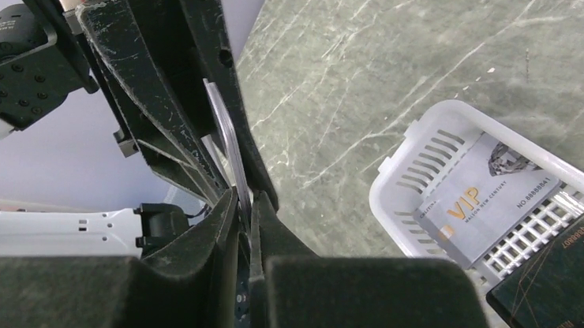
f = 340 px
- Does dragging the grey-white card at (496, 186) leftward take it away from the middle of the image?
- no
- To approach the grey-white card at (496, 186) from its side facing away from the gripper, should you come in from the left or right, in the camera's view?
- right
